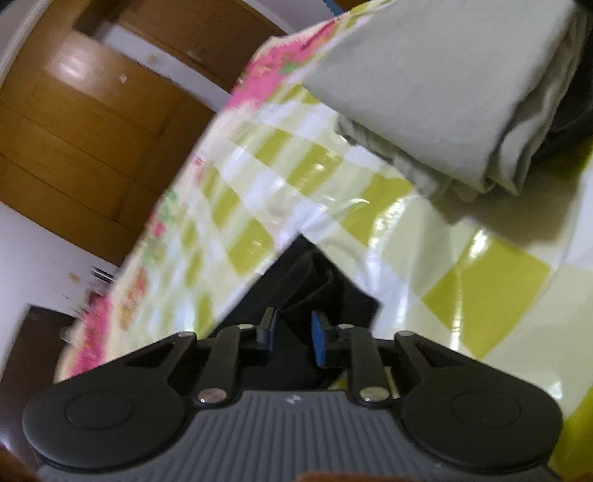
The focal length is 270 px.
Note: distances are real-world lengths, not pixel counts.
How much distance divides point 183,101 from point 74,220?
137.6cm

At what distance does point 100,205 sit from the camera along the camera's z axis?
1.898 m

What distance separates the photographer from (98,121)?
62.43 inches

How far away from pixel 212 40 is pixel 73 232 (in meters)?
2.127

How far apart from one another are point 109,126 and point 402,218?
228.3 centimetres

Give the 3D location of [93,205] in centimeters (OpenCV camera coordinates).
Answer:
(-164.9, -36.0, 187.1)

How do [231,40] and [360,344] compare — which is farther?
[231,40]

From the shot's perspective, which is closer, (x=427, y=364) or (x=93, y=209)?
(x=427, y=364)

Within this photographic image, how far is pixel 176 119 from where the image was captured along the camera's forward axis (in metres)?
1.830

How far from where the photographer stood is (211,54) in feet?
6.502

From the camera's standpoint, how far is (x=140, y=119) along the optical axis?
1.718 meters

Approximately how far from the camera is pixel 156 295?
448 mm

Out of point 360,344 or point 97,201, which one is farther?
point 97,201

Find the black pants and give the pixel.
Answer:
(315, 281)

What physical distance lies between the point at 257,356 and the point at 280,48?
71.6cm

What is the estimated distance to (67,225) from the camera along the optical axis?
6.037 ft

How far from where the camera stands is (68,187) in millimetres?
1710

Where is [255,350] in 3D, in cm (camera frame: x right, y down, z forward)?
(-1.2, 3.5, 9.0)
